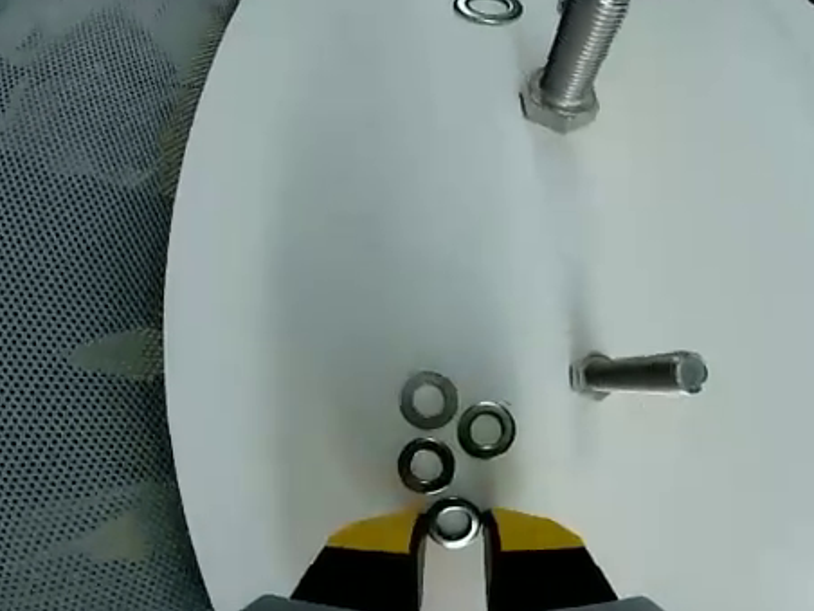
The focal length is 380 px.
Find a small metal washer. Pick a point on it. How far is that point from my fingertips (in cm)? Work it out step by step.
Where the fingertips would meet: pixel (471, 503), depth: about 12.8 cm
Small metal washer: pixel (483, 410), depth: about 12.5 cm
Forward = object depth - fingertip depth = 12.5 - 12.8 = -0.3 cm
Right of the fingertips: about 0.3 cm
Down from the fingertips: about -3.5 cm
Distance = sqrt(forward^2 + right^2 + down^2) = sqrt((-0.3)^2 + 0.3^2 + (-3.5)^2) = 3.5 cm
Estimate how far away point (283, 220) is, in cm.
13.3
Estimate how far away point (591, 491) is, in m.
0.122
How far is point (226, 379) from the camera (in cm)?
12.9
